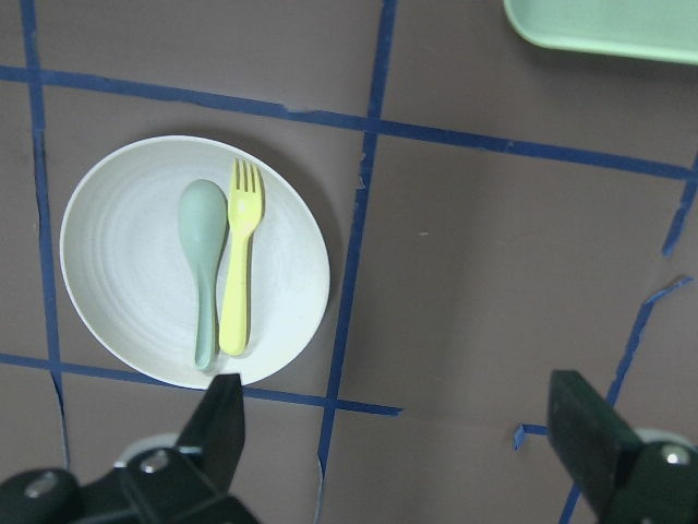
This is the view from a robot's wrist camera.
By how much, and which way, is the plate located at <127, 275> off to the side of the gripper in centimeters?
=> Left 19.7 cm
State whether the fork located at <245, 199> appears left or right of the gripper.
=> Left
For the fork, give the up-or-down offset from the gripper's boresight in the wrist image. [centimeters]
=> Up 3.8 cm
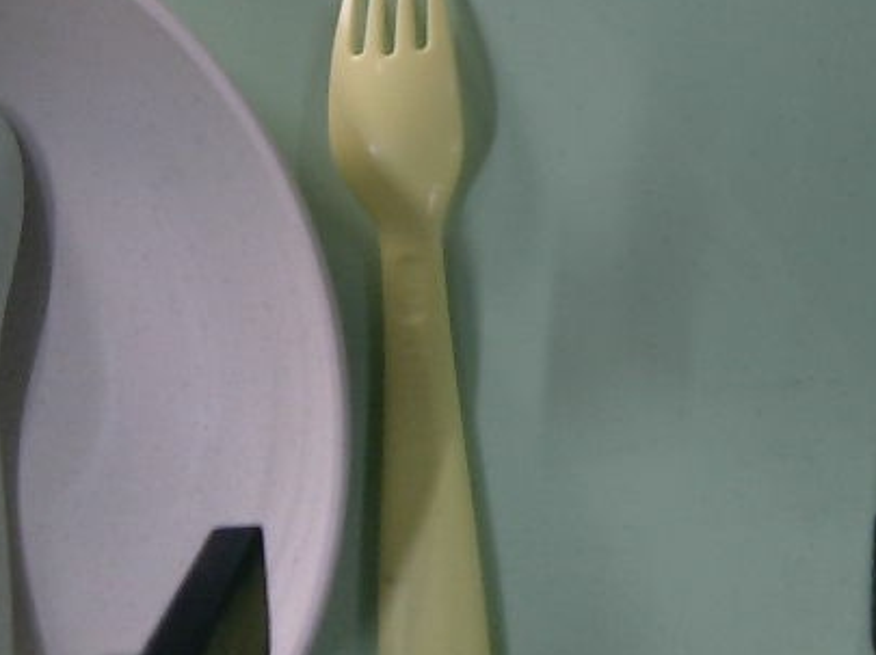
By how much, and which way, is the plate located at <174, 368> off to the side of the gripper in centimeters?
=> Left 7.6 cm
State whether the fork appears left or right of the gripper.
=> Left
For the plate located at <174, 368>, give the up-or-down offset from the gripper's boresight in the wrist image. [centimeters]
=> Up 1.5 cm
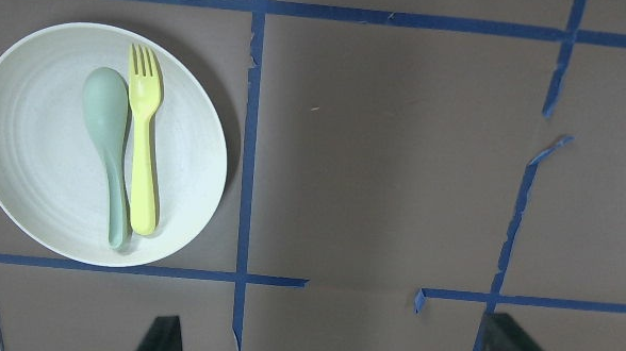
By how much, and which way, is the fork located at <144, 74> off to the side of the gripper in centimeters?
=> Left 13.2 cm
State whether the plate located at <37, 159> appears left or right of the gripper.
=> Left
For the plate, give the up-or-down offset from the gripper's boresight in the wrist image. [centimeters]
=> Up 2.4 cm
